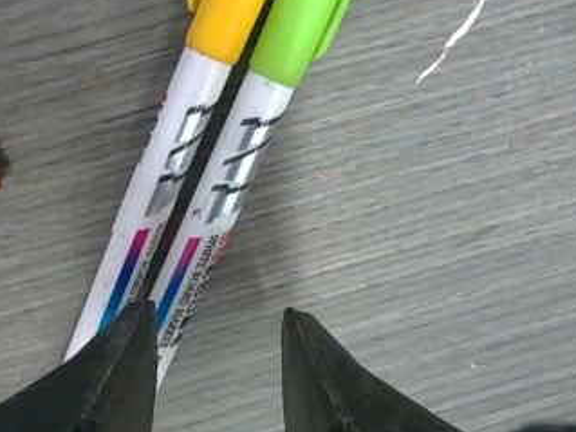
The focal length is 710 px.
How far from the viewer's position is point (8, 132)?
142 mm

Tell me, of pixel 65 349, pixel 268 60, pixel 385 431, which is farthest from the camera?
pixel 65 349

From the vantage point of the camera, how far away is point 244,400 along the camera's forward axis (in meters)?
0.173

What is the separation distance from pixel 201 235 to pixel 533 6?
0.083 meters

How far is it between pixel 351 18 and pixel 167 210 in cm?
5.4

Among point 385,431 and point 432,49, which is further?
point 432,49

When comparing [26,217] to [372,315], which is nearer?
[26,217]

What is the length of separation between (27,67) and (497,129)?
10.0cm

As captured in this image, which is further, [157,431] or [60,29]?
[157,431]

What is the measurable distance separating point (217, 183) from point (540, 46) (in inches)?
2.90

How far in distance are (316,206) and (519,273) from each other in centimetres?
5.2

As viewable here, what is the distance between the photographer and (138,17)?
0.139 meters

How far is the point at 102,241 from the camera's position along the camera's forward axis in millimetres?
153

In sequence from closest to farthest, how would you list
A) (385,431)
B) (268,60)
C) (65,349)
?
(385,431) → (268,60) → (65,349)

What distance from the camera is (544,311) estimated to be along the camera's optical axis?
0.579ft

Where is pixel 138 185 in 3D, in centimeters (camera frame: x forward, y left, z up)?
(14.2, 3.0, 0.6)

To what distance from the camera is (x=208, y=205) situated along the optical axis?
144 mm

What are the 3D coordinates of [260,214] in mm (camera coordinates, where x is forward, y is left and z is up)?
(157, 6, 0)

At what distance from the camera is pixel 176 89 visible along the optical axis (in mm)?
136

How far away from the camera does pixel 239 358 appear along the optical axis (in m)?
0.169

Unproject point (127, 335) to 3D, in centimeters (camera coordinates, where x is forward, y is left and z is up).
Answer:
(11.7, 2.7, -2.0)

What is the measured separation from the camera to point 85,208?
0.493 ft

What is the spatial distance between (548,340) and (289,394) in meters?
0.078
